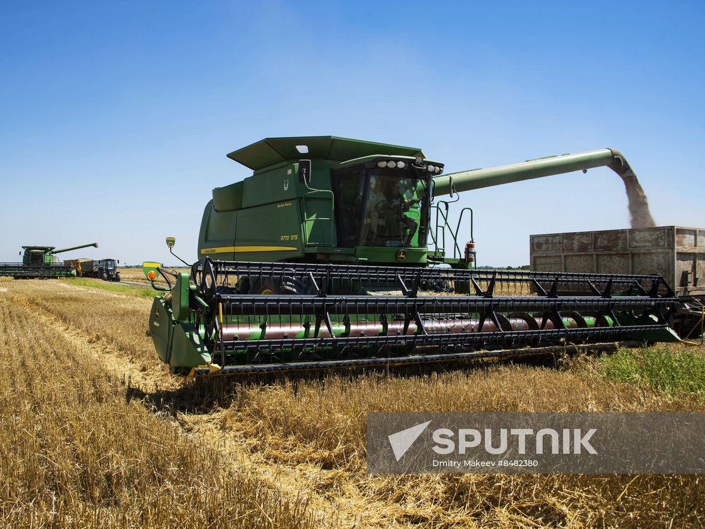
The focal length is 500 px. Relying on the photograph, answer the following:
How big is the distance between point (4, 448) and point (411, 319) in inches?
125

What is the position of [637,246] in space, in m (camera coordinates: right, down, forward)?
(4.48, -0.29, 7.98)

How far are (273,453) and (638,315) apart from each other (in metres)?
5.05

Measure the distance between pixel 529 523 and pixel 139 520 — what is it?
5.32 feet

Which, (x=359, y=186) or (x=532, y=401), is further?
(x=359, y=186)

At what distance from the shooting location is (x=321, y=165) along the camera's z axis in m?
6.18

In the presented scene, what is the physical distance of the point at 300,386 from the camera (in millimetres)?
3836

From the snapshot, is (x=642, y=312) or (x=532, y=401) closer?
(x=532, y=401)

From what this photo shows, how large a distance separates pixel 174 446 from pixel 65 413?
98cm

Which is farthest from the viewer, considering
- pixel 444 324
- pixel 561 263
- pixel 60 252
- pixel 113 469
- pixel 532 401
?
pixel 60 252

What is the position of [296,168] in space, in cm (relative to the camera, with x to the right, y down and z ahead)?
(-69, -117, 605)

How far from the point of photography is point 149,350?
605 centimetres

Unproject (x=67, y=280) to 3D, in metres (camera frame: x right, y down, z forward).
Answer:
(-18.09, 1.00, 31.08)

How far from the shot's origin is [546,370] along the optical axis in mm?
4687

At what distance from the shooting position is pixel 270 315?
4395mm

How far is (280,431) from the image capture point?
324 cm

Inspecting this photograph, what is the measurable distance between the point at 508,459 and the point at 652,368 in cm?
258

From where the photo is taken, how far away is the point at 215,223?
794cm

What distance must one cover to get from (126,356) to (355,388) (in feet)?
11.9

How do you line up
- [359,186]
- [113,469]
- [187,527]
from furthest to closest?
[359,186] → [113,469] → [187,527]

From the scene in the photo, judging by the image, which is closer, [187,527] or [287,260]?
[187,527]

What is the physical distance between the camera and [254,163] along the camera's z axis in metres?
6.87

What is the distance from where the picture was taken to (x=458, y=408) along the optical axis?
3173mm
